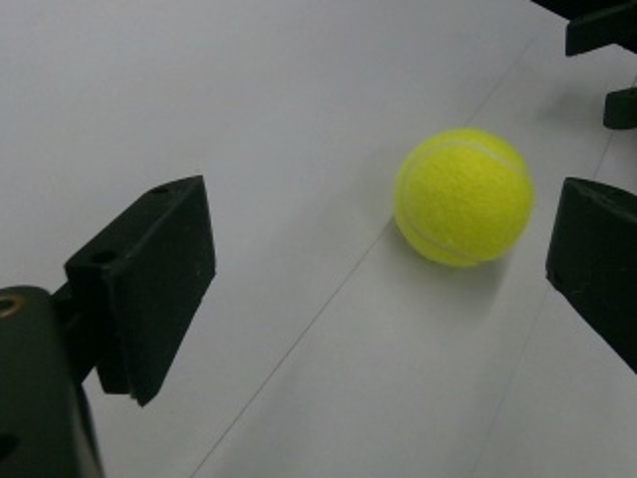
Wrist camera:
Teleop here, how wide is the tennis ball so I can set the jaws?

About 0.062 m across.

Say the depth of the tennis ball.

Maybe 0.184 m.

